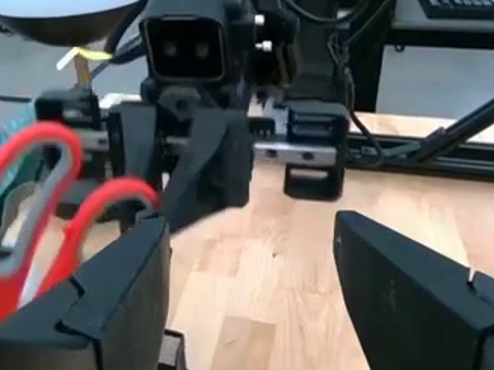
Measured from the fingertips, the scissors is 13.6 cm away.
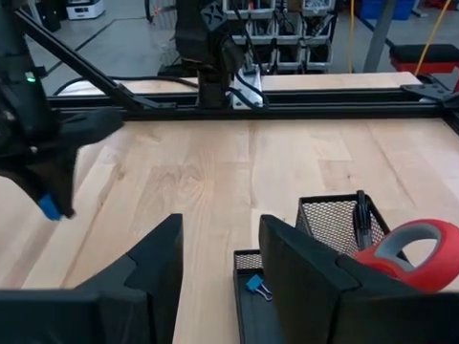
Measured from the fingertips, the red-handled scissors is 8.7 cm away.
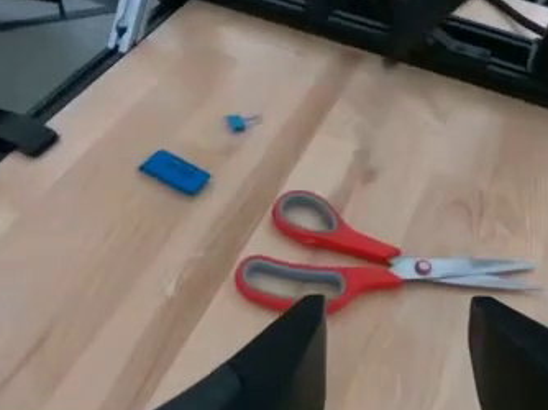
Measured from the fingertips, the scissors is 24.1 cm away.
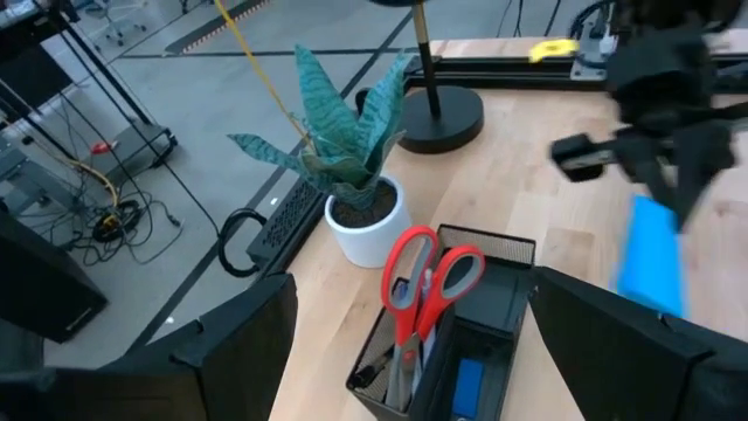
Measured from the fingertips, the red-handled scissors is 20.9 cm away.
